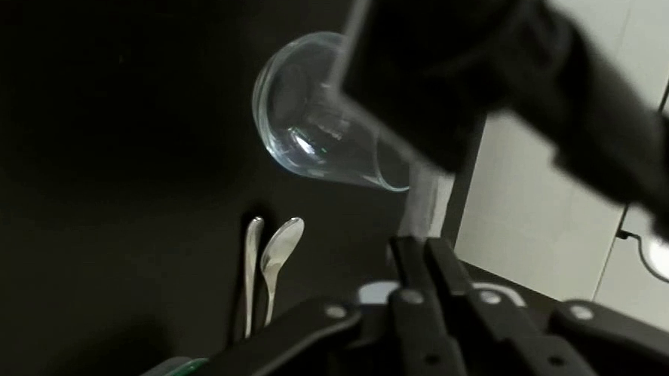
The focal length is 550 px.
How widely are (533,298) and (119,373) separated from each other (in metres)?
0.542

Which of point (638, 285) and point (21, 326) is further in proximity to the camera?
point (638, 285)

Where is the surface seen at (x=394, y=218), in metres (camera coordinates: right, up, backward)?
(0.056, -0.030, -0.523)

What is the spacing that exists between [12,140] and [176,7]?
10.6cm

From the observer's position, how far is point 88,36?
262 mm

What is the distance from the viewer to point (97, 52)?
0.267 meters

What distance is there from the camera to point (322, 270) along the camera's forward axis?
1.515 ft

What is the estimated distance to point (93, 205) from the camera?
0.288m

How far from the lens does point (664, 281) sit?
0.619 metres

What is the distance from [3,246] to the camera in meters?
0.259

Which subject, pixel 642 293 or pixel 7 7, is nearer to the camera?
pixel 7 7

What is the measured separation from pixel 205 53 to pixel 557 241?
0.523m

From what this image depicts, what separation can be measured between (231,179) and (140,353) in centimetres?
12.4

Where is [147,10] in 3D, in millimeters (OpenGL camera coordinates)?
(-94, 89, -280)

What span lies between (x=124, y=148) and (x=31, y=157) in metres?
0.048

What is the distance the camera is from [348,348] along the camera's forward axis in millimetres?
117

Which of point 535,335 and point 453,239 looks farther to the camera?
point 453,239

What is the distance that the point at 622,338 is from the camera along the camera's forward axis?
0.111 meters

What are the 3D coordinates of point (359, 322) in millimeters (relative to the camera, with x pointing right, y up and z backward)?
(5, -30, -121)

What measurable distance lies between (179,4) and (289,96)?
3.38 inches

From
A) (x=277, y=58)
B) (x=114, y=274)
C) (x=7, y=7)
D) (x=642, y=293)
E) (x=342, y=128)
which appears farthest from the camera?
(x=642, y=293)

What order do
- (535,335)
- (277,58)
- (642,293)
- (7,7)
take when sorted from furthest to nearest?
(642,293), (277,58), (7,7), (535,335)

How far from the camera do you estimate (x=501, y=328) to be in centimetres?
11.2
